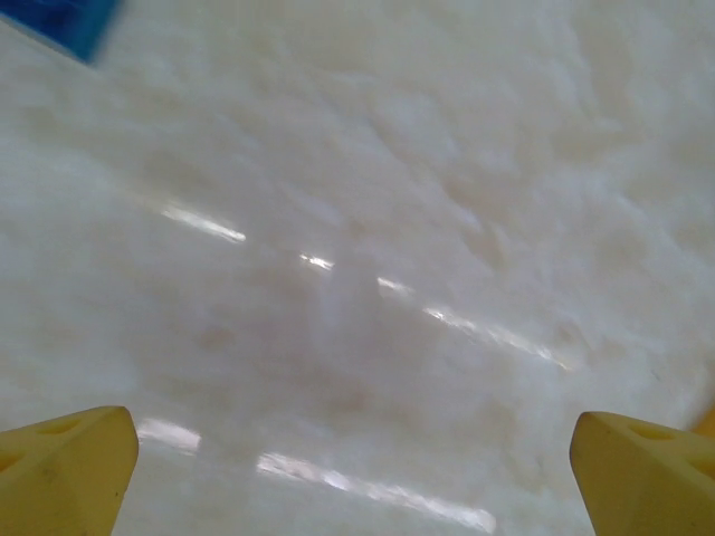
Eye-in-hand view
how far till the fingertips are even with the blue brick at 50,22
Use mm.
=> around 113 mm
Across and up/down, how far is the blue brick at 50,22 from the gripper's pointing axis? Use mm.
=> 111 mm left, then 84 mm up
